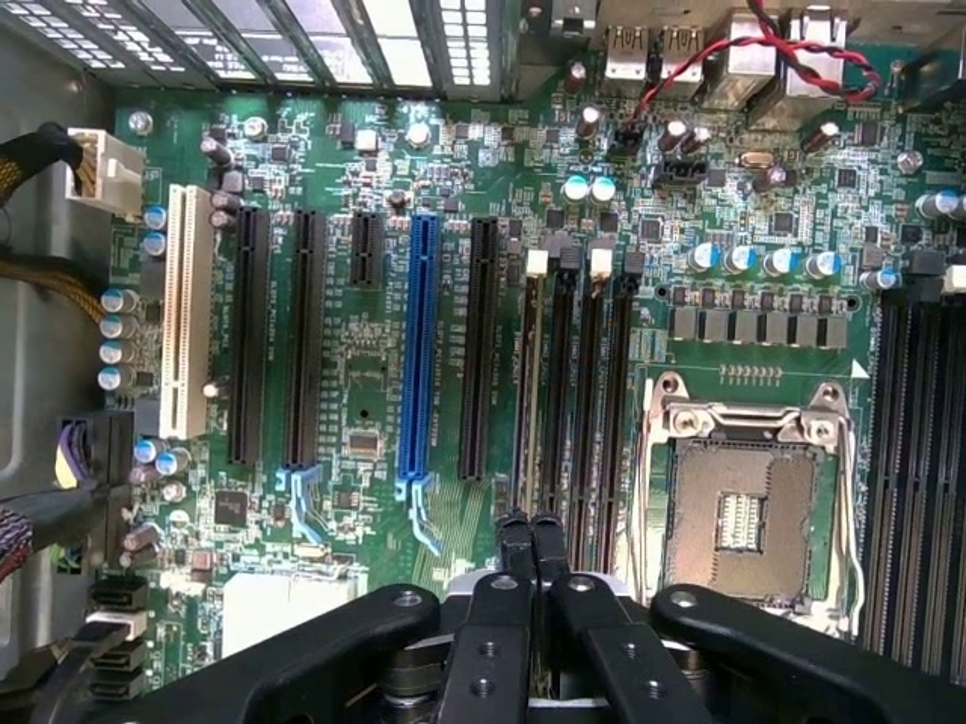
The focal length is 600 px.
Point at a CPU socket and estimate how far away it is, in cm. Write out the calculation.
Pixel: (738, 512)
Opposite edges: (638, 473), (855, 511)
Apparent span = √((855 − 638)² + (511 − 473)²) = 220 px
True span ≈ 7.5 cm
Depth = focal length × true span ÷ apparent span = 600 × 7.5 ÷ 220 = 20.5 cm
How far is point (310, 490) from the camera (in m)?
0.212
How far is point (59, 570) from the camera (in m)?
0.191
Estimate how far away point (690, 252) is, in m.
0.205
